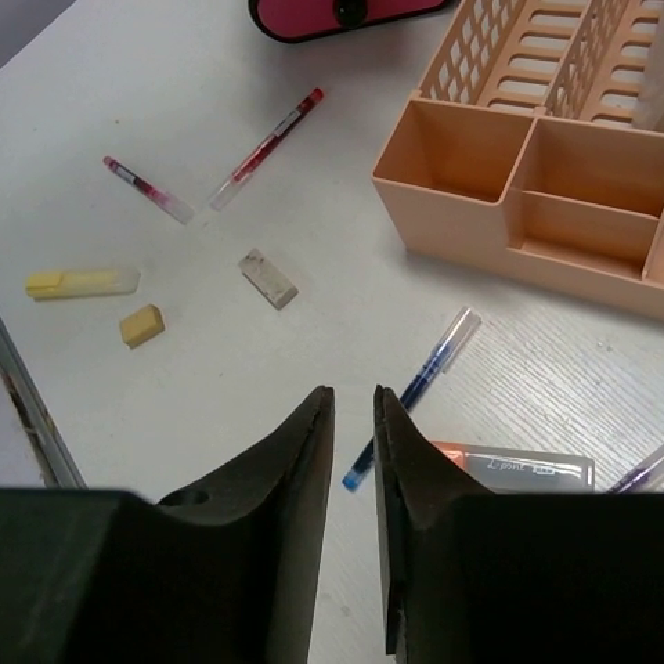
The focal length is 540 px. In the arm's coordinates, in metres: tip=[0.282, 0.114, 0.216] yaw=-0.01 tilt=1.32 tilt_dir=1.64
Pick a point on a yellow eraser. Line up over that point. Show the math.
Yellow eraser: at (141, 325)
Going straight down, the gripper lands at: (460, 500)
Error right in the image: about -0.250 m
Error up in the image: about 0.143 m
Image right, in the arm's axes = (cos(yaw), sin(yaw)) = (cos(-0.01), sin(-0.01)) = (1.000, -0.010)
Image up, in the arm's axes = (-sin(yaw), cos(yaw)) = (0.010, 1.000)
Move = error right * image right + error up * image up = -0.250 * (1.000, -0.010) + 0.143 * (0.010, 1.000) = (-0.249, 0.145) m
Target = tip + move = (0.282, 0.114) + (-0.249, 0.145) = (0.033, 0.259) m
Distance to move = sqrt((-0.249)^2 + 0.145^2) = 0.288 m
Lined up already (within 0.02 m)? 0.288 >= 0.02, so no
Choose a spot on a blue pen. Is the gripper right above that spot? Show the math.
Blue pen: at (464, 325)
Going straight down, the gripper lands at: (460, 500)
Error right in the image: about 0.009 m
Error up in the image: about 0.114 m
Image right, in the arm's axes = (cos(yaw), sin(yaw)) = (cos(-0.01), sin(-0.01)) = (1.000, -0.010)
Image up, in the arm's axes = (-sin(yaw), cos(yaw)) = (0.010, 1.000)
Move = error right * image right + error up * image up = 0.009 * (1.000, -0.010) + 0.114 * (0.010, 1.000) = (0.010, 0.114) m
Target = tip + move = (0.282, 0.114) + (0.010, 0.114) = (0.292, 0.228) m
Distance to move = sqrt(0.010^2 + 0.114^2) = 0.114 m
Lined up (within 0.02 m)? 0.114 >= 0.02, so no
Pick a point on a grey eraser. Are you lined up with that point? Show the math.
Grey eraser: at (260, 273)
Going straight down, the gripper lands at: (460, 500)
Error right in the image: about -0.145 m
Error up in the image: about 0.175 m
Image right, in the arm's axes = (cos(yaw), sin(yaw)) = (cos(-0.01), sin(-0.01)) = (1.000, -0.010)
Image up, in the arm's axes = (-sin(yaw), cos(yaw)) = (0.010, 1.000)
Move = error right * image right + error up * image up = -0.145 * (1.000, -0.010) + 0.175 * (0.010, 1.000) = (-0.143, 0.176) m
Target = tip + move = (0.282, 0.114) + (-0.143, 0.176) = (0.139, 0.290) m
Distance to move = sqrt((-0.143)^2 + 0.176^2) = 0.227 m
Lined up (within 0.02 m)? 0.227 >= 0.02, so no
